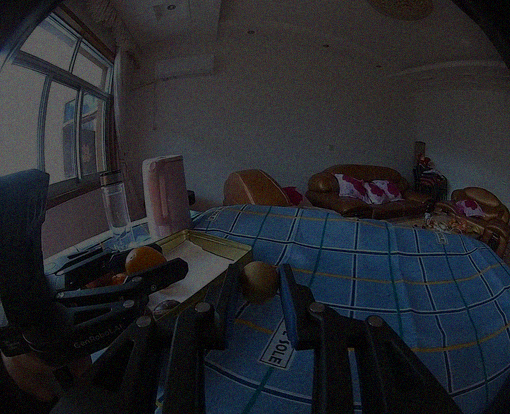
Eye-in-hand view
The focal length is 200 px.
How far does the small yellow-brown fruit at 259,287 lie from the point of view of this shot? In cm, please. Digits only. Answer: 10.6
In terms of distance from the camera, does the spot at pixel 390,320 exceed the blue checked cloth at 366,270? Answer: Nope
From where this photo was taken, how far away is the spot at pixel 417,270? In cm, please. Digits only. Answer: 27.9
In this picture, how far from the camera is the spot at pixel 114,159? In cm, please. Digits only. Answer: 176.3
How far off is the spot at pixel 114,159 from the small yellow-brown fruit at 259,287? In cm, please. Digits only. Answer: 246.4
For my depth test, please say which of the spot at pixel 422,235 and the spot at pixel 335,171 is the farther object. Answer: spot at pixel 335,171
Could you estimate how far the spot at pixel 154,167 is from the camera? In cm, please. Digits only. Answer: 39.4
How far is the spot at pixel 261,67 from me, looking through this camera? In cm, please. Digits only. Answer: 212.7
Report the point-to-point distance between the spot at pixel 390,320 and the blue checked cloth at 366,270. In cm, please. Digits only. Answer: 13.0
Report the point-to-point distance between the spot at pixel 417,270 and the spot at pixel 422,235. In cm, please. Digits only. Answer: 10.4
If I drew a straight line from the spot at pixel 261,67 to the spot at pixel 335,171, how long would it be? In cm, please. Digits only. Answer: 185.0
